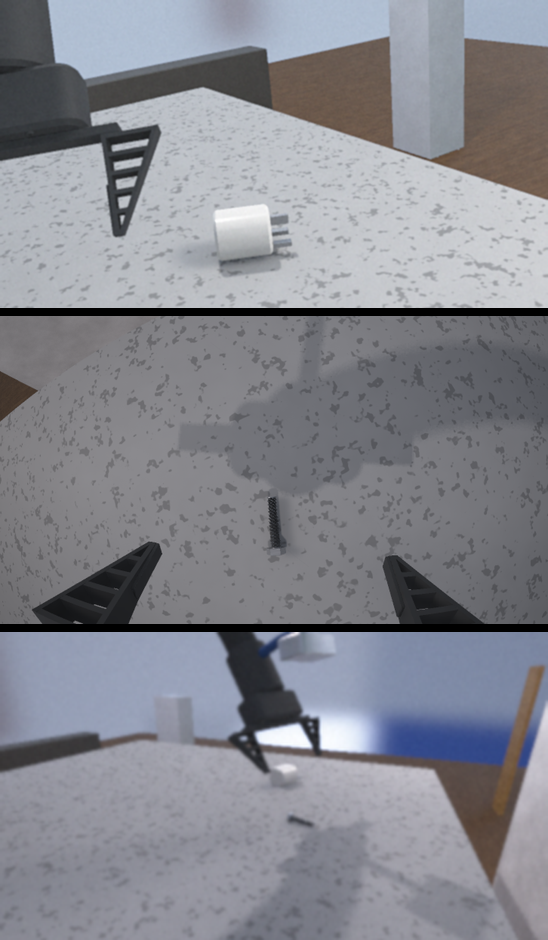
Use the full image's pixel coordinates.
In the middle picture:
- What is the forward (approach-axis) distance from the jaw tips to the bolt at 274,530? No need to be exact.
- 3 inches
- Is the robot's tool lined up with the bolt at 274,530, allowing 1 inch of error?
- No
